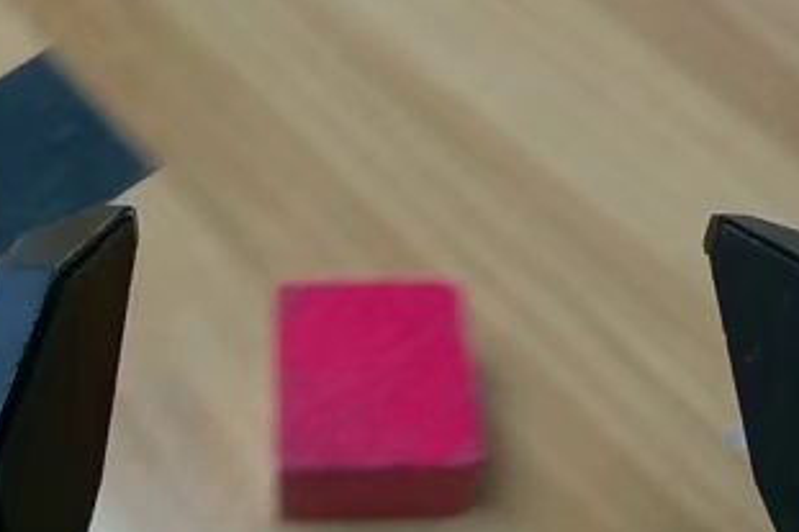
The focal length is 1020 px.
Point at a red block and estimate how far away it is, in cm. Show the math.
Pixel: (378, 394)
Edge pixels: (381, 281), (381, 517)
Apparent size = 517 - 281 = 236 px
True size ≈ 4.9 cm
Depth = focal length × true size / apparent size = 1020 × 4.9 / 236 = 21.2 cm
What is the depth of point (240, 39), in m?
0.297
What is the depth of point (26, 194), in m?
0.263
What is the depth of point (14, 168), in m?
0.267
